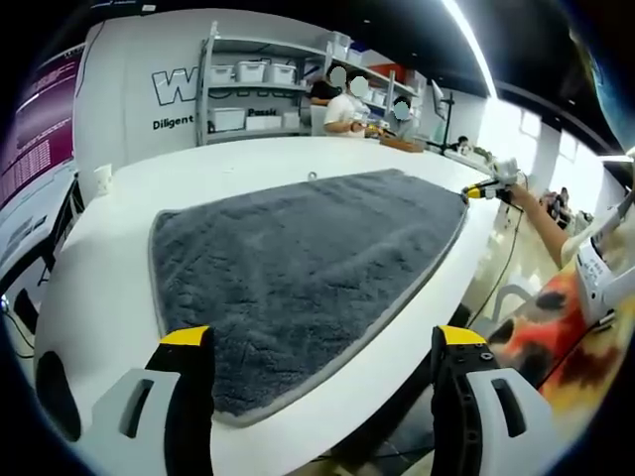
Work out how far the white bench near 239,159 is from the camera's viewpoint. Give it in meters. Maybe 0.633 meters.
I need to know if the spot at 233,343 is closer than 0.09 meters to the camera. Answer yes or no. No.
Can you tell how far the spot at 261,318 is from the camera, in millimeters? I'd say 164 millimeters.
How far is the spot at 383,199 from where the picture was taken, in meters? Roughly 0.418 meters from the viewpoint.
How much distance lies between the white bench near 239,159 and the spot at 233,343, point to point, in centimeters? Somewhere around 63.9 centimeters.
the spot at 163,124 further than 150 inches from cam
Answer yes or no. No.
